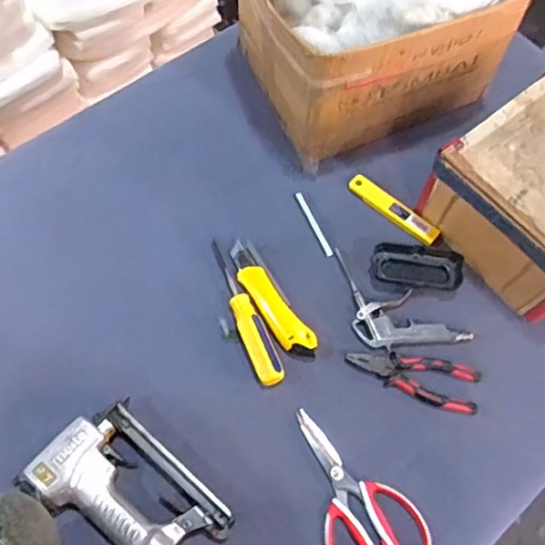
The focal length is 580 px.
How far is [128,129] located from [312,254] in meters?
0.344

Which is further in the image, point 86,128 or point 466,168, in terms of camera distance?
point 86,128

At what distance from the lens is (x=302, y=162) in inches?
31.27

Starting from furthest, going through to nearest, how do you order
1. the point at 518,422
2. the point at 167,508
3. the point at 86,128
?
the point at 86,128 → the point at 518,422 → the point at 167,508

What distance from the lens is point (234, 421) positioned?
0.658 metres

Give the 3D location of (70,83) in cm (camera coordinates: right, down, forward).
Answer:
(-47.8, -44.7, 137.2)

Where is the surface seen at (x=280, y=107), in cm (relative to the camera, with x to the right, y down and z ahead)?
(1.0, -22.4, 79.3)

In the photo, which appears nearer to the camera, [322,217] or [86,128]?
[322,217]

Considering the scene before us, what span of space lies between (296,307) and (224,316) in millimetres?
88

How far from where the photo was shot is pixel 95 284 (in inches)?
28.00

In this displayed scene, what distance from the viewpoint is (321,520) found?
0.613m

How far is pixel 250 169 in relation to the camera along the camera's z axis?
0.800 meters

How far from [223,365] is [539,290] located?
371mm

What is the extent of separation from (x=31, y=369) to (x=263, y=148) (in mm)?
419

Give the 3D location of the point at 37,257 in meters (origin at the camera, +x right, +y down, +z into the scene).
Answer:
(-0.296, -0.019, 0.728)

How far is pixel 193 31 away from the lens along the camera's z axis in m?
1.555

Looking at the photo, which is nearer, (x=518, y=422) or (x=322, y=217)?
(x=518, y=422)

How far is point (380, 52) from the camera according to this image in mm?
657

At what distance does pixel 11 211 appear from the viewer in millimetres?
769

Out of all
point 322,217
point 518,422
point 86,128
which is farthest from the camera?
point 86,128

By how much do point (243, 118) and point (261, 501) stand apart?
522 millimetres

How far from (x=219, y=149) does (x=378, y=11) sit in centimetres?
27.8

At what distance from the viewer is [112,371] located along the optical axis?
66.8 cm
